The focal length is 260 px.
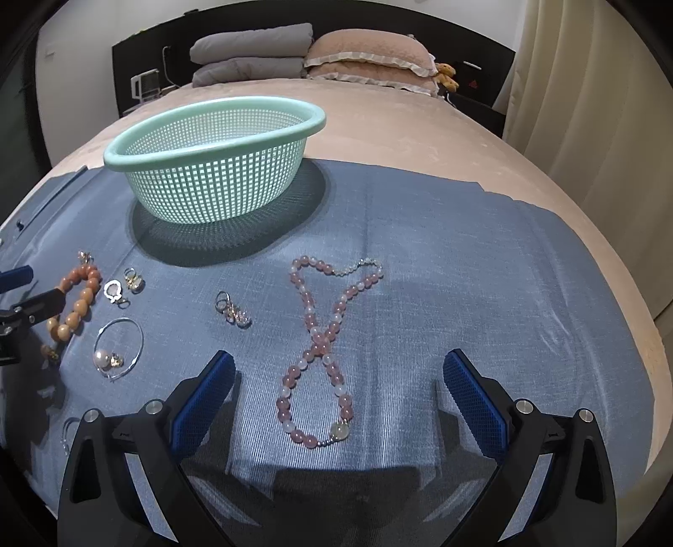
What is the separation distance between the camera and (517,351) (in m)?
0.14

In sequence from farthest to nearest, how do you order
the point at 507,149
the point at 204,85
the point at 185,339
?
the point at 204,85
the point at 507,149
the point at 185,339

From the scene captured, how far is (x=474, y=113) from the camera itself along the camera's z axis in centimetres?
119.6

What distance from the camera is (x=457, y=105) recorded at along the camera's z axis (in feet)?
3.85

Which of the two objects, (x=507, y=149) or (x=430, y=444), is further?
(x=507, y=149)

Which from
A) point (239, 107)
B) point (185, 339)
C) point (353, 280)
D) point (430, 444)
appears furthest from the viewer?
point (239, 107)

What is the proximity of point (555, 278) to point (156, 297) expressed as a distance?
34.6 centimetres

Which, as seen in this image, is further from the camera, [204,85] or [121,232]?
[204,85]

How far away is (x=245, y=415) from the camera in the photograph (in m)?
0.11

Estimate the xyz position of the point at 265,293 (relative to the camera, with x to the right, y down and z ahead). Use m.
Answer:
(-0.044, 0.009, 0.159)

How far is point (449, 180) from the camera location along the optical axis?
0.28 m

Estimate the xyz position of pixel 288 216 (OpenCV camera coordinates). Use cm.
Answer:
(-4.0, -5.3, 21.1)

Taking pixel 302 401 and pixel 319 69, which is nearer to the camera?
pixel 302 401

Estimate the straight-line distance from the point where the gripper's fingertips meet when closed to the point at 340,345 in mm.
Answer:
11

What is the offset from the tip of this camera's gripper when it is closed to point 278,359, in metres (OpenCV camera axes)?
(-0.032, 0.005, 0.002)

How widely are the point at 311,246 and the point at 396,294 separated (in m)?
0.07

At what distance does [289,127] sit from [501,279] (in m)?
0.20

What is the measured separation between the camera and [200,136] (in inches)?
9.89

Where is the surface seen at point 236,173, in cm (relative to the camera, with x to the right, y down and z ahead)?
(-6.7, -7.2, 15.4)

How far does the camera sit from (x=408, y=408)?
11.8 cm

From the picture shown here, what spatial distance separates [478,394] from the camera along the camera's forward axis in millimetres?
76

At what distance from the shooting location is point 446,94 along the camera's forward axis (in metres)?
1.05

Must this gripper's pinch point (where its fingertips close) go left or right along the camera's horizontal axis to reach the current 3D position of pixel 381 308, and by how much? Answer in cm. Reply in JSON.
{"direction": "right", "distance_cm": 2.7}

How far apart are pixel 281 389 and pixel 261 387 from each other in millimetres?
11

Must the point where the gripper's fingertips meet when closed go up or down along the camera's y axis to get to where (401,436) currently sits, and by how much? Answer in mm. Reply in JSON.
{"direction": "down", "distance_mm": 41}

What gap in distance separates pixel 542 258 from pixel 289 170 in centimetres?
26.4

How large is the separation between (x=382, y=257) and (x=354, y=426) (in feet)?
0.39
